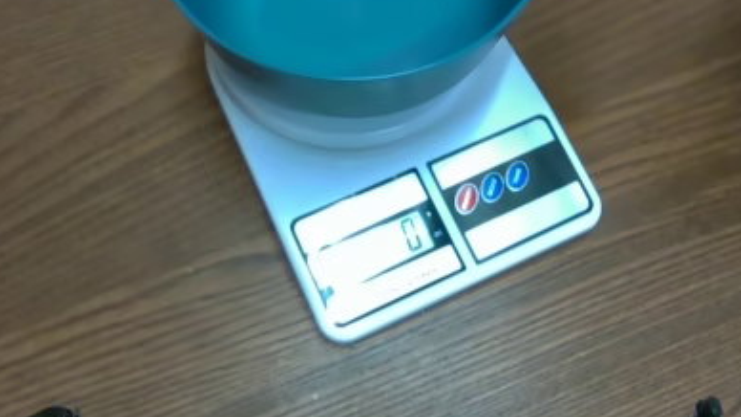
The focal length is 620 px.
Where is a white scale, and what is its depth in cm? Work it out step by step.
Pixel: (419, 196)
Opposite edges: (267, 202), (529, 78)
Size in the image = √((529 − 267)² + (202 − 78)²) = 290 px
Actual size ≈ 14.8 cm
Depth = focal length × actual size / size in the image = 620 × 14.8 / 290 = 31.6 cm
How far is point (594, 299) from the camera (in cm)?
30.7
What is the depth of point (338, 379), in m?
0.291
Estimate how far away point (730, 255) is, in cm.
31.7
